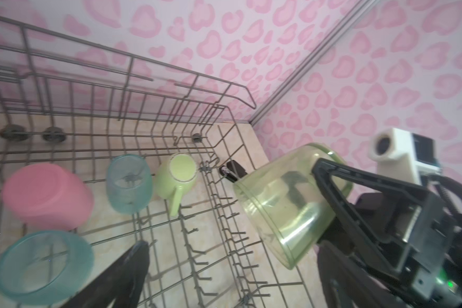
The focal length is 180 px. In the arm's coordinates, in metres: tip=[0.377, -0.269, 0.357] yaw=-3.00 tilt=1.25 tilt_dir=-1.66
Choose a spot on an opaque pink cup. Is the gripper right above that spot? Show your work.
Opaque pink cup: pixel (46, 194)
Where the gripper would land: (117, 296)
Offset right in the image ≈ -0.134 m
Offset up in the image ≈ 0.084 m
Image right, in the arm's axes = (cos(yaw), sin(yaw)) = (cos(-3.00), sin(-3.00)) = (-0.990, -0.141)
Image up, in the arm's axes = (-sin(yaw), cos(yaw)) = (0.141, -0.990)
Move = offset right * image right + offset up * image up = -0.134 * (-0.990, -0.141) + 0.084 * (0.141, -0.990) = (0.145, -0.064) m
Target = tip + move = (0.377, -0.269) + (0.145, -0.064) = (0.522, -0.333) m
Length of the move = sqrt(0.145^2 + (-0.064)^2) = 0.158 m
Lined up (within 0.02 m)? 0.158 >= 0.02, so no
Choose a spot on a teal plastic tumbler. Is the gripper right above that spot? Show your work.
Teal plastic tumbler: pixel (129, 184)
Where the gripper would land: (117, 296)
Offset right in the image ≈ -0.052 m (as if seen from straight overhead; perspective puts the point's pixel right of the landing spot)
Offset up in the image ≈ 0.120 m
Image right, in the arm's axes = (cos(yaw), sin(yaw)) = (cos(-3.00), sin(-3.00)) = (-0.990, -0.141)
Image up, in the arm's axes = (-sin(yaw), cos(yaw)) = (0.141, -0.990)
Move = offset right * image right + offset up * image up = -0.052 * (-0.990, -0.141) + 0.120 * (0.141, -0.990) = (0.068, -0.111) m
Target = tip + move = (0.377, -0.269) + (0.068, -0.111) = (0.445, -0.380) m
Length of the move = sqrt(0.068^2 + (-0.111)^2) = 0.130 m
Lined up (within 0.02 m)? 0.130 >= 0.02, so no
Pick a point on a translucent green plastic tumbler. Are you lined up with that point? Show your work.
Translucent green plastic tumbler: pixel (281, 211)
Where the gripper would land: (117, 296)
Offset right in the image ≈ 0.045 m
Offset up in the image ≈ 0.031 m
Image right, in the arm's axes = (cos(yaw), sin(yaw)) = (cos(-3.00), sin(-3.00)) = (-0.990, -0.141)
Image up, in the arm's axes = (-sin(yaw), cos(yaw)) = (0.141, -0.990)
Move = offset right * image right + offset up * image up = 0.045 * (-0.990, -0.141) + 0.031 * (0.141, -0.990) = (-0.040, -0.037) m
Target = tip + move = (0.377, -0.269) + (-0.040, -0.037) = (0.337, -0.306) m
Length of the move = sqrt((-0.040)^2 + (-0.037)^2) = 0.054 m
Lined up (within 0.02 m)? 0.054 >= 0.02, so no
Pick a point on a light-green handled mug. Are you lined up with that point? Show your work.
Light-green handled mug: pixel (177, 175)
Where the gripper would land: (117, 296)
Offset right in the image ≈ 0.018 m
Offset up in the image ≈ 0.160 m
Image right, in the arm's axes = (cos(yaw), sin(yaw)) = (cos(-3.00), sin(-3.00)) = (-0.990, -0.141)
Image up, in the arm's axes = (-sin(yaw), cos(yaw)) = (0.141, -0.990)
Move = offset right * image right + offset up * image up = 0.018 * (-0.990, -0.141) + 0.160 * (0.141, -0.990) = (0.005, -0.161) m
Target = tip + move = (0.377, -0.269) + (0.005, -0.161) = (0.382, -0.430) m
Length of the move = sqrt(0.005^2 + (-0.161)^2) = 0.161 m
Lined up (within 0.02 m)? 0.161 >= 0.02, so no
